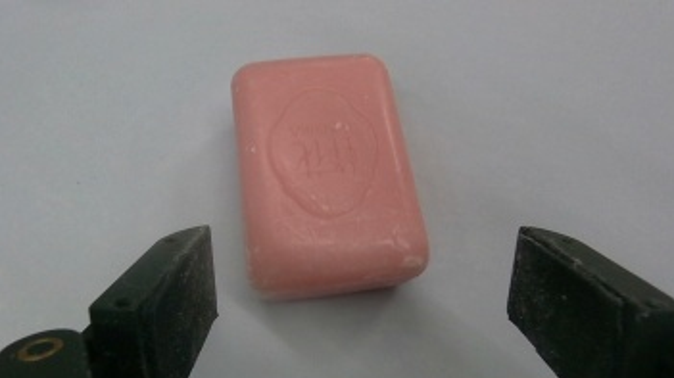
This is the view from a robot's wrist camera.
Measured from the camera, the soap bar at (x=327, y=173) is 119 millimeters away.
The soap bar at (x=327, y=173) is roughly 49 millimeters across.
